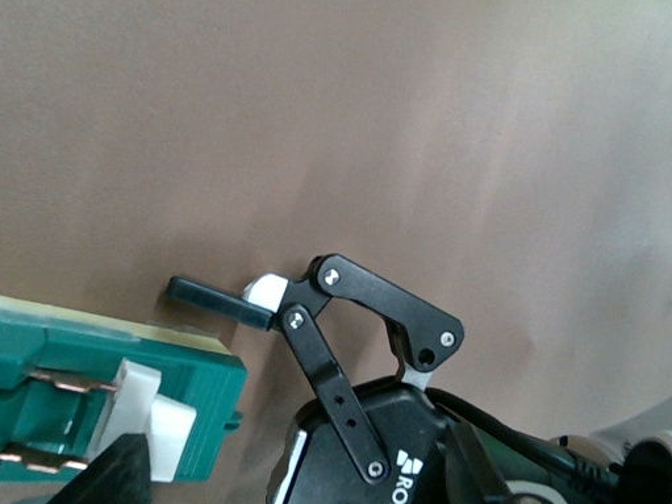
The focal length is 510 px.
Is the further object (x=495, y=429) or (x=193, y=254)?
(x=193, y=254)

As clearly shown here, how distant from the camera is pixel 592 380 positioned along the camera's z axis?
0.383m

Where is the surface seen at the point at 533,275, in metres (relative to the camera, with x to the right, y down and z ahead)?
(0.122, 0.015, 0.317)

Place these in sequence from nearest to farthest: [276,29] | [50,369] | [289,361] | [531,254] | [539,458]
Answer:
[50,369]
[539,458]
[276,29]
[289,361]
[531,254]

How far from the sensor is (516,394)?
1.088ft

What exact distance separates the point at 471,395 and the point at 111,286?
0.219m

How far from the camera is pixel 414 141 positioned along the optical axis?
0.792 ft

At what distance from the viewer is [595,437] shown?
20.7 cm

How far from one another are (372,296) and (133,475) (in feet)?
0.288

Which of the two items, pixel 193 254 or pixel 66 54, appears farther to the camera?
pixel 193 254

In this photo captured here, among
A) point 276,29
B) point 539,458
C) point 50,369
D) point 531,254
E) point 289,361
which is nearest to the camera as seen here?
point 50,369

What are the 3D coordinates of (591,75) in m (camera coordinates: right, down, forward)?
(0.156, -0.108, 0.309)

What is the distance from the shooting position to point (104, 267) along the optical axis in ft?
0.570

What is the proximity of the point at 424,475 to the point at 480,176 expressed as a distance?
0.161m

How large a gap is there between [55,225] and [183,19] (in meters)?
0.081

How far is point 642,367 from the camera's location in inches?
16.70

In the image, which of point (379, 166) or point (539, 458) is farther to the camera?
point (379, 166)

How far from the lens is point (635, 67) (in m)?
0.335

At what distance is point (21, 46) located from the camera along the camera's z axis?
0.483 feet

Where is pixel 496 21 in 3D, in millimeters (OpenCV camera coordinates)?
(81, -116, 255)

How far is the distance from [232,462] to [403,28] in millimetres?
204

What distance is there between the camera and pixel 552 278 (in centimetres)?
33.0

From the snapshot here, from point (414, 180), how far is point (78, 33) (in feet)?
0.502
